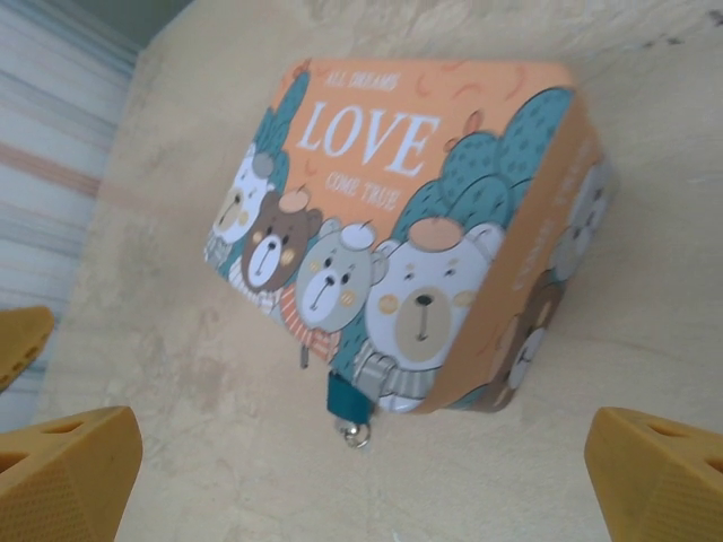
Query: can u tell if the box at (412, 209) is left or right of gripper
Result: right
